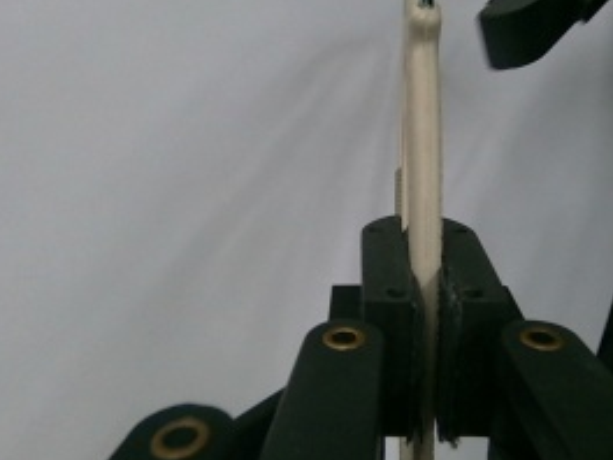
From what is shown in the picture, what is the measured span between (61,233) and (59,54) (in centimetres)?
14.7

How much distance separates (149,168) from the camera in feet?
0.925

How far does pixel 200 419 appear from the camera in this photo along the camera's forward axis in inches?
2.44

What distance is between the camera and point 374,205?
0.253m

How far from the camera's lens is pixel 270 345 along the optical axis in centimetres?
21.8

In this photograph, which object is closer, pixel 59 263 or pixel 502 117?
pixel 59 263

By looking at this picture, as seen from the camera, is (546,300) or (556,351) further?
(546,300)

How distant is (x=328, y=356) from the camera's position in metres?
0.069

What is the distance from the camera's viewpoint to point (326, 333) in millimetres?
74

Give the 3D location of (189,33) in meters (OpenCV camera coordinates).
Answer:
(-0.077, -0.131, 0.346)

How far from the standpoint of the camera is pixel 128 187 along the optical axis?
276 millimetres

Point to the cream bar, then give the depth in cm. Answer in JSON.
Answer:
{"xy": [423, 126], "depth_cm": 9.0}

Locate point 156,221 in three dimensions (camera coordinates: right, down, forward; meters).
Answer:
(-0.073, -0.004, 0.261)

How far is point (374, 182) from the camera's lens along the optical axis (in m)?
0.262

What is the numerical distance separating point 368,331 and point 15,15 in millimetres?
402

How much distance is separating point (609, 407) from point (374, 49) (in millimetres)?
301

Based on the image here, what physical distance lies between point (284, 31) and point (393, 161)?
13.4 cm

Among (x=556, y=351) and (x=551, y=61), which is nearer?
(x=556, y=351)
